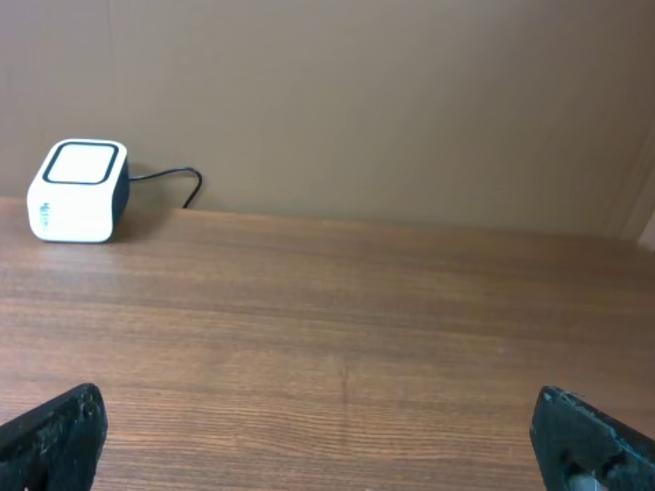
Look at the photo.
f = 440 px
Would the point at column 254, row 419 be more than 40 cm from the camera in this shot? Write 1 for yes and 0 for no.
0
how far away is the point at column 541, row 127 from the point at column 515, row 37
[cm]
12.6 cm or so.
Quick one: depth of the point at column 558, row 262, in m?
Looks like 0.596 m.
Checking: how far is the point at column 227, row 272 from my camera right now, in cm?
About 48.1 cm from the camera.
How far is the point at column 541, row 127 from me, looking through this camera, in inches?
Looks like 24.0 in.
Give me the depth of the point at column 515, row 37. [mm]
Looks like 559 mm.
